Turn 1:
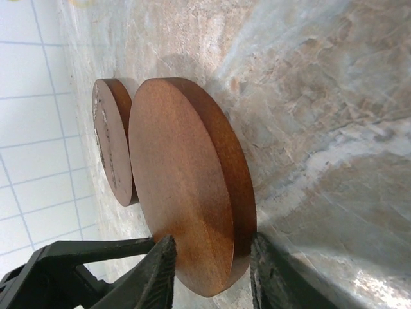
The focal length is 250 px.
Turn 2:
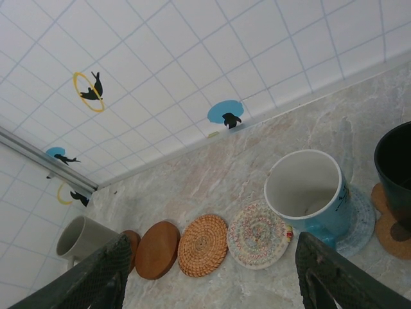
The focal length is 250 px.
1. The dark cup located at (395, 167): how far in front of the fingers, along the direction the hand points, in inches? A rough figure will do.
That'd be 7 inches.
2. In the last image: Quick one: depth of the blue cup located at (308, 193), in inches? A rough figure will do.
Maybe 13 inches.
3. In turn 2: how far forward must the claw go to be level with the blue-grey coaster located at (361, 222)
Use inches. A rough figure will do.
7 inches from the fingertips.
